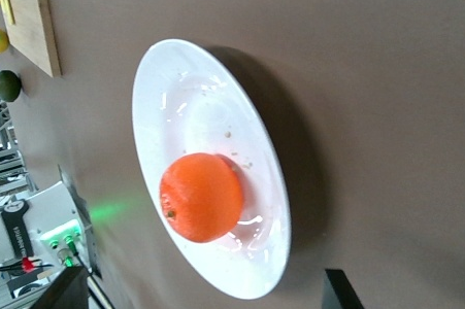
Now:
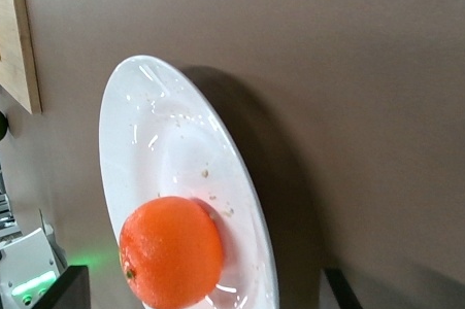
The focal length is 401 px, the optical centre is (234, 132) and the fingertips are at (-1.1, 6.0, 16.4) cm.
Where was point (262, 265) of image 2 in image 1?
[278, 204]
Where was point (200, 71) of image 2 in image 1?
[223, 51]
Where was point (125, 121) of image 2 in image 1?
[156, 90]
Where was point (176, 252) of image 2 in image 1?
[208, 197]
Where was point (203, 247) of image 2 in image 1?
[228, 193]
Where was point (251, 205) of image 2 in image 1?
[271, 160]
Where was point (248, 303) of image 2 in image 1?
[264, 235]
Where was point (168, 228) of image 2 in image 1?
[201, 178]
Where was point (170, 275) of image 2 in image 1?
[204, 214]
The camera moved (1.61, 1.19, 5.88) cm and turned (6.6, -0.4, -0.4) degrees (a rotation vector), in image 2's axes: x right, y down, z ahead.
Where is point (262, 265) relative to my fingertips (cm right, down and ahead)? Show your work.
Same point in image 1: (278, 204)
Lens distortion: small
With the camera's turn undone = (278, 204) rotated by (-6.6, 0.4, 0.4) degrees = (281, 253)
Disparity in x = 281 - 262 = 19 px
Pixels from centre = 281 - 234 = 47 px
Depth = (focal length * move right - pixels from centre * move ahead) / disparity = (401 * 1.61 - 47 * 5.88) / 19 = (645.61 - 276.36) / 19 = 369.25 / 19 = 19.4 cm
Right of the camera = (x - centre x) * depth / focal length = (262 - 234) * 19.4 / 401 = 1.4 cm
Down from the camera = (y - centre y) * depth / focal length = (265 - 132) * 19.4 / 401 = 6.4 cm
Offset = (right, down, depth) - fingertips = (1.4, 6.4, 19.4) - (-1.1, 6.0, 16.4) = (2.5, 0.4, 3.0) cm
Between the fingers? no
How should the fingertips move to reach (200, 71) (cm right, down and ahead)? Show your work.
Same point in image 1: (223, 51)
Lens distortion: small
With the camera's turn undone = (223, 51) rotated by (-6.6, 0.4, 0.4) degrees = (226, 98)
Disparity in y = 98 - 71 = 27 px
Pixels from centre = 98 - 132 = -34 px
Depth = (focal length * move down - pixels from centre * move ahead) / disparity = (401 * 1.19 - (-34) * 5.88) / 27 = (477.19 - (-199.92)) / 27 = 677.11 / 27 = 25.1 cm
Right of the camera = (x - centre x) * depth / focal length = (200 - 234) * 25.1 / 401 = -2.1 cm
Down from the camera = (y - centre y) * depth / focal length = (71 - 132) * 25.1 / 401 = -3.8 cm
Offset = (right, down, depth) - fingertips = (-2.1, -3.8, 25.1) - (-1.1, 6.0, 16.4) = (-1.0, -9.8, 8.7) cm
Between the fingers? no
